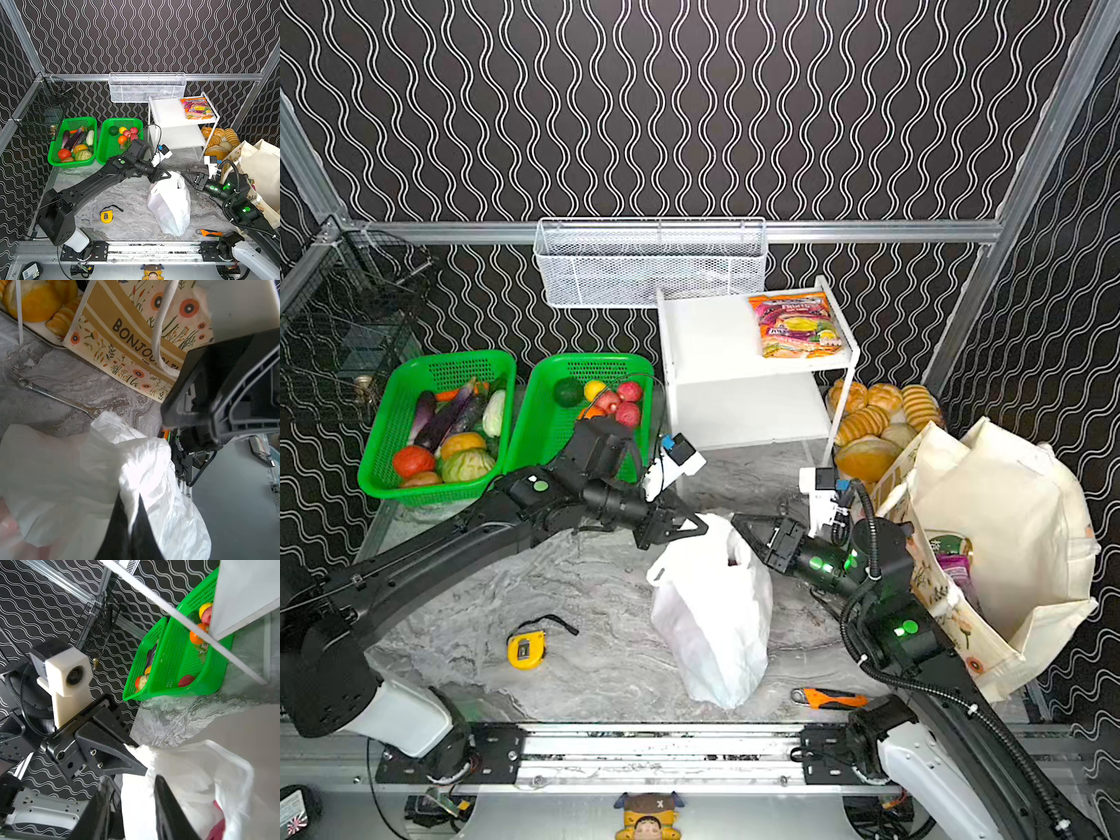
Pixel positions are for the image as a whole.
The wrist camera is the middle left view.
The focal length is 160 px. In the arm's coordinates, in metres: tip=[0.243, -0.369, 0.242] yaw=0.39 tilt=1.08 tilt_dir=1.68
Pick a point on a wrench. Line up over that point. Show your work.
Wrench: pixel (56, 396)
Spot straight below the gripper: (67, 510)
Gap right in the picture ~ -0.063 m
Gap up in the picture ~ 0.200 m
Picture right, in the arm's axes = (cos(yaw), sin(yaw)) = (cos(0.39), sin(0.39)) = (0.925, 0.380)
Picture up, in the arm's axes = (-sin(yaw), cos(yaw)) = (-0.380, 0.925)
Move = gap right * picture right + gap up * picture up = -0.063 * (0.925, 0.380) + 0.200 * (-0.380, 0.925) = (-0.134, 0.161) m
Target = tip + move = (0.243, -0.369) + (-0.134, 0.161) = (0.109, -0.208) m
Length of the move = sqrt((-0.134)**2 + 0.161**2) = 0.209 m
Lined up before moving (within 0.02 m)? 0.209 >= 0.02, so no
